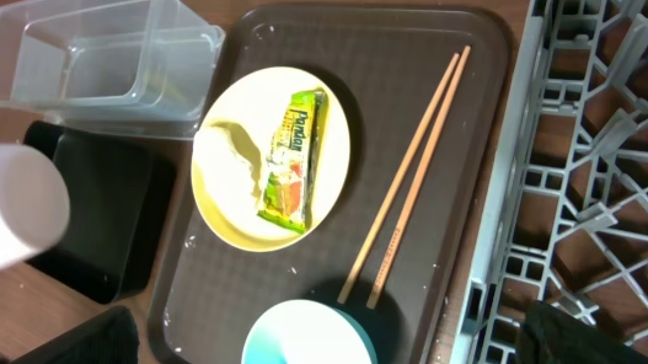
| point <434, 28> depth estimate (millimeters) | 359 |
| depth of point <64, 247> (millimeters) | 538 |
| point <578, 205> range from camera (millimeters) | 285 |
